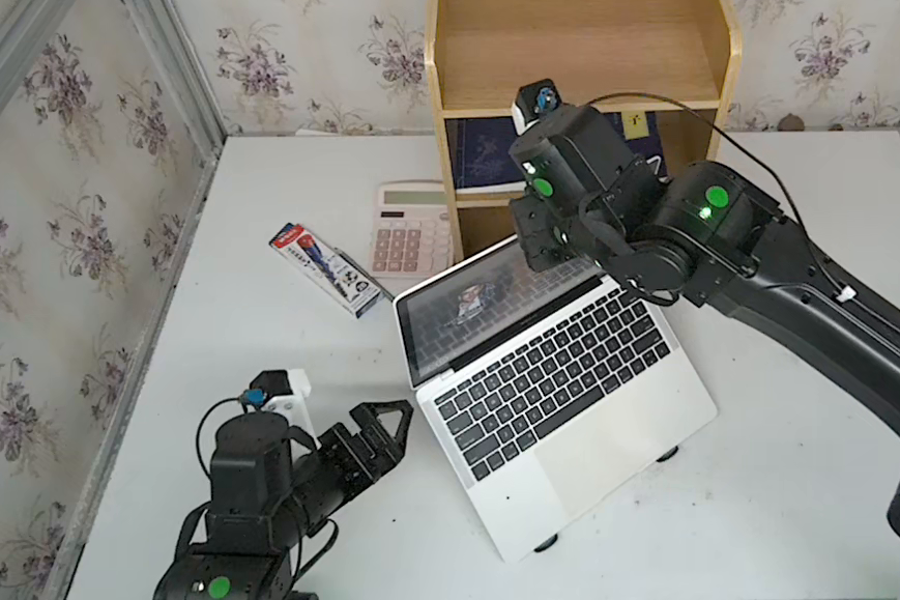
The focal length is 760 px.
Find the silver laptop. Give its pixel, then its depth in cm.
(542, 394), 85.7 cm
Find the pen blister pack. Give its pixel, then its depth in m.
(331, 268), 1.043 m
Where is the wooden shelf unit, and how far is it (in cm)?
(631, 17), 91.8 cm
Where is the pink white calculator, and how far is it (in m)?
(411, 226), 1.075 m
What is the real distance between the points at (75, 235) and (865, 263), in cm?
103.6
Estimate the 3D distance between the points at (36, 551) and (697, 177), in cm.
84.8
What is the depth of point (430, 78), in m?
0.765
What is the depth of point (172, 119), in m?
1.149
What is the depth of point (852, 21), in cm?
113.6
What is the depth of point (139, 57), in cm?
107.8
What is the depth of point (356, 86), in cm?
118.8
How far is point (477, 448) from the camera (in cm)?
82.1
